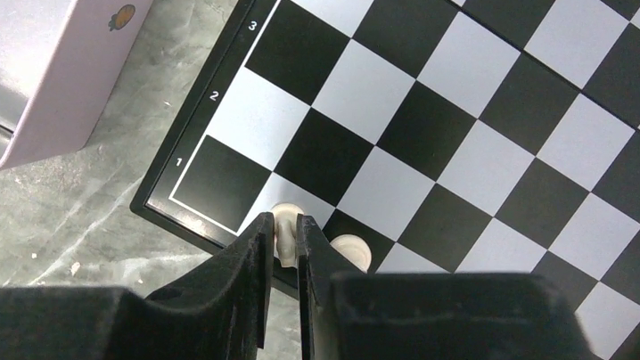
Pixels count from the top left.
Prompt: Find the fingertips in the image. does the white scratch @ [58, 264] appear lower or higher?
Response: lower

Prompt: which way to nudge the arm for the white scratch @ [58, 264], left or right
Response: left

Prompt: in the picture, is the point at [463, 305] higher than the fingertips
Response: no

